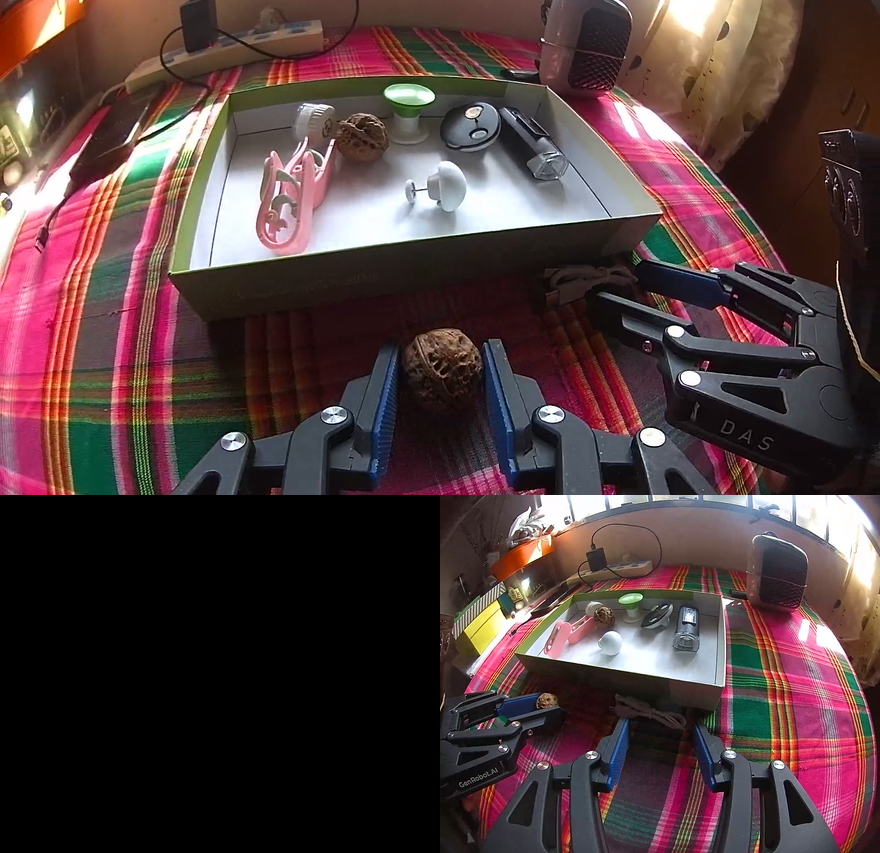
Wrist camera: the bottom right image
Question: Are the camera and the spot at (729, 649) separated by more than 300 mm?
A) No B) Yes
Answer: A) No

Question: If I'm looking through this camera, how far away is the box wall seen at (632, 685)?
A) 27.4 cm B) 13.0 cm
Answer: B) 13.0 cm

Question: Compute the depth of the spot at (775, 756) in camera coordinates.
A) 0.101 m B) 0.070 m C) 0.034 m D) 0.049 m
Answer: A) 0.101 m

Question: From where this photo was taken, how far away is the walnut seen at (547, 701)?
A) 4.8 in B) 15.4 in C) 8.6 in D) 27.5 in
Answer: A) 4.8 in

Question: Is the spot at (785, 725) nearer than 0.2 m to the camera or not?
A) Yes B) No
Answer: A) Yes

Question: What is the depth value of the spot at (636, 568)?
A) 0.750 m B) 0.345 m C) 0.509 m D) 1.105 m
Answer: B) 0.345 m

